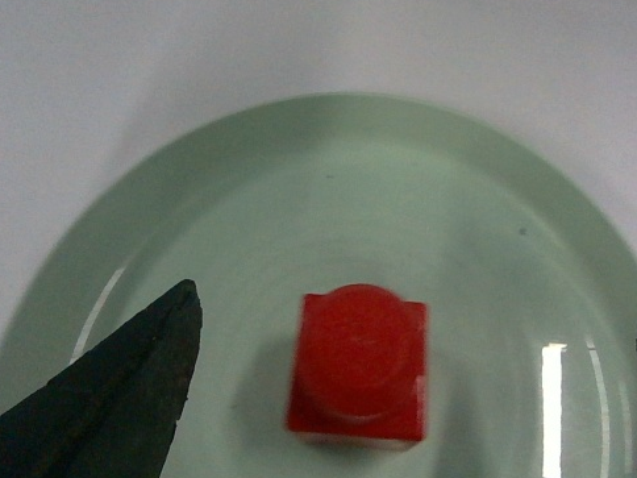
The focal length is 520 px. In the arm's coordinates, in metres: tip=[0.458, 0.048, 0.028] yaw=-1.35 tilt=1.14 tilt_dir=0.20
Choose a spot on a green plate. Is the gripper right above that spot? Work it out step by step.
Green plate: at (205, 221)
Spot straight below the gripper: (416, 305)
Offset right in the image ≈ -0.062 m
Offset up in the image ≈ 0.046 m
Image right, in the arm's axes = (cos(yaw), sin(yaw)) = (cos(-1.35), sin(-1.35)) = (0.219, -0.976)
Image up, in the arm's axes = (-sin(yaw), cos(yaw)) = (0.976, 0.219)
Move = offset right · image right + offset up · image up = -0.062 · (0.219, -0.976) + 0.046 · (0.976, 0.219) = (0.031, 0.071) m
Goal = tip + move = (0.458, 0.048) + (0.031, 0.071) = (0.489, 0.119) m
Length of the move = √(0.031² + 0.071²) = 0.077 m
Lined up (within 0.02 m)? 0.077 ≥ 0.02, so no
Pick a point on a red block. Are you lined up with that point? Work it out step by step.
Red block: at (357, 365)
Spot straight below the gripper: (416, 305)
Offset right in the image ≈ -0.011 m
Offset up in the image ≈ -0.012 m
Image right, in the arm's axes = (cos(yaw), sin(yaw)) = (cos(-1.35), sin(-1.35)) = (0.219, -0.976)
Image up, in the arm's axes = (-sin(yaw), cos(yaw)) = (0.976, 0.219)
Move = offset right · image right + offset up · image up = -0.011 · (0.219, -0.976) + (-0.012) · (0.976, 0.219) = (-0.014, 0.008) m
Goal = tip + move = (0.458, 0.048) + (-0.014, 0.008) = (0.444, 0.056) m
Length of the move = √((-0.014)² + 0.008²) = 0.016 m
Lined up (within 0.02 m)? 0.016 < 0.02, so yes
